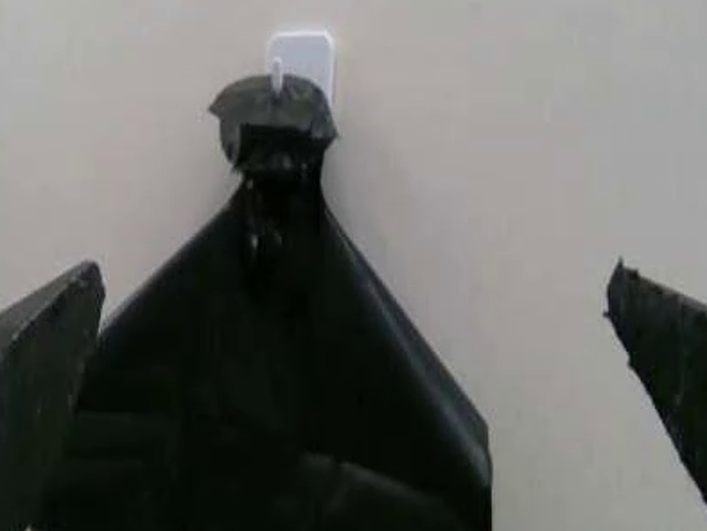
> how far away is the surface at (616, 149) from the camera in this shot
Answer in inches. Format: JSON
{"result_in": 13.6}
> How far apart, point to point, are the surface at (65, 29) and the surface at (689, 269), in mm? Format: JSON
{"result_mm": 463}
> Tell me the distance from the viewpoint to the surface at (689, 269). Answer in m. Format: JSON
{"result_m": 0.332}
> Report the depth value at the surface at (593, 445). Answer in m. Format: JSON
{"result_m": 0.338}
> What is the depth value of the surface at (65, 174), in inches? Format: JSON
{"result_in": 17.7}
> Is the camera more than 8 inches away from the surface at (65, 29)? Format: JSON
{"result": true}
